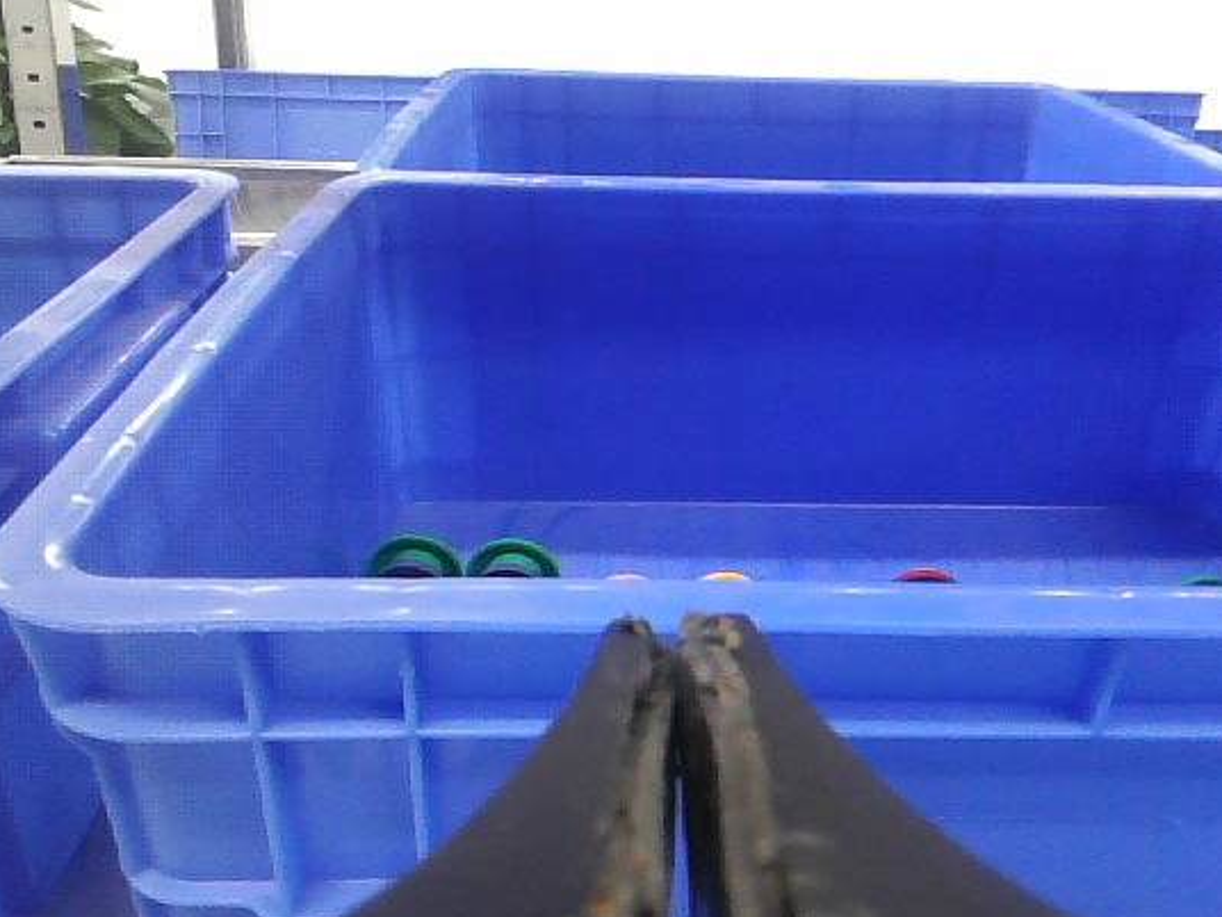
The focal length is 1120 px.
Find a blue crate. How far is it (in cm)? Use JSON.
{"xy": [484, 122], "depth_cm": 78.3}
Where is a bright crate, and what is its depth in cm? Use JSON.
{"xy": [1077, 398], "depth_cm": 53.1}
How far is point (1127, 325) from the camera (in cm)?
51.5
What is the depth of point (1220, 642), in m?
0.213
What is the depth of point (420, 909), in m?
0.065
